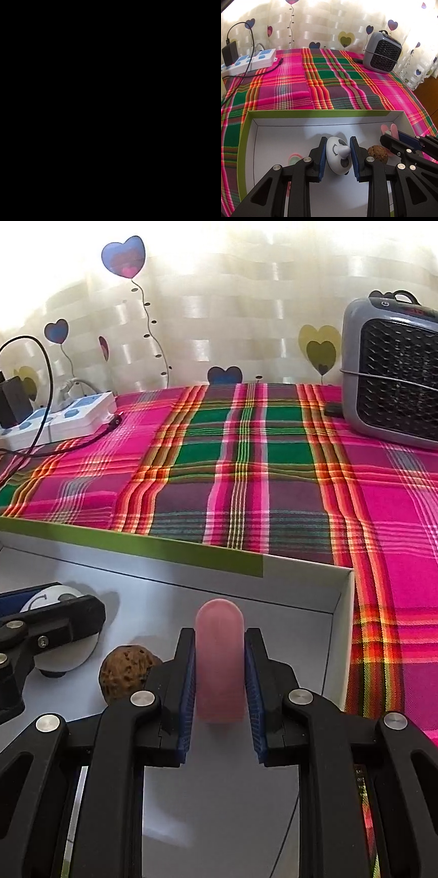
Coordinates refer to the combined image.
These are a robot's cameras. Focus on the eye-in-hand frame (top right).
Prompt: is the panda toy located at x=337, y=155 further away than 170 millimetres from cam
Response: no

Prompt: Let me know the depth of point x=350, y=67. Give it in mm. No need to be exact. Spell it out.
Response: two hundred eighty millimetres

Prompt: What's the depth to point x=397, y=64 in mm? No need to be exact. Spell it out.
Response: four hundred eighty-six millimetres

